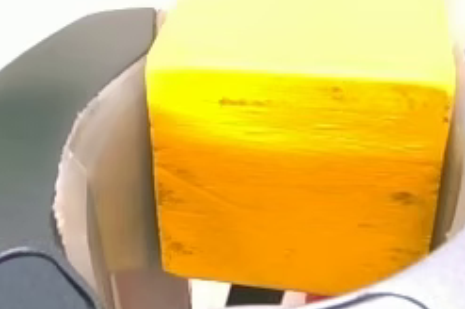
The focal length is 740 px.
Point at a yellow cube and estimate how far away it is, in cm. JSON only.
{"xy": [304, 74], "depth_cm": 9.2}
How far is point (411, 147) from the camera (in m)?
0.093
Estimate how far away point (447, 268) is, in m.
0.064
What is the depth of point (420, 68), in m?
0.091
